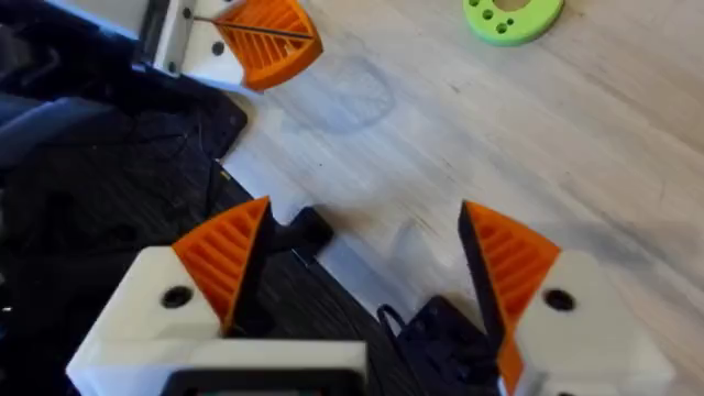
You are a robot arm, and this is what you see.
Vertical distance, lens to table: 16.4 inches
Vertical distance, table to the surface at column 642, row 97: 0.0 inches
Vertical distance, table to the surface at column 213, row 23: 7.1 inches
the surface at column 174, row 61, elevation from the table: 7.5 inches
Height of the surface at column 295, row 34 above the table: 6.8 inches
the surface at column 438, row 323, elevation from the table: 0.7 inches
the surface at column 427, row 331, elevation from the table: 0.7 inches
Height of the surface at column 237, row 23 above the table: 7.0 inches
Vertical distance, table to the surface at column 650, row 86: 0.0 inches
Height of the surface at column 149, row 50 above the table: 8.0 inches
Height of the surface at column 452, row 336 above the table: 0.7 inches
